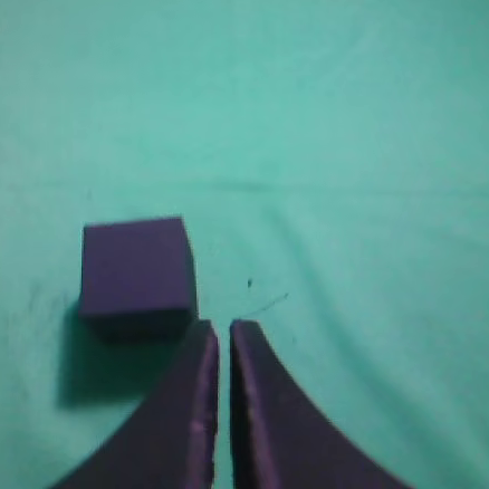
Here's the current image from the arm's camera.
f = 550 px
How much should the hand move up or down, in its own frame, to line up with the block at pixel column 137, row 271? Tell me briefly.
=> You'd move 8.4 cm down.
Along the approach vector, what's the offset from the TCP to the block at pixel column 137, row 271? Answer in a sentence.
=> The fingertips would come level with the block at pixel column 137, row 271 after a forward move of 15.5 cm.
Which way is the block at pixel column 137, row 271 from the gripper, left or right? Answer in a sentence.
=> The lateral correction needed for the block at pixel column 137, row 271 is to the left.
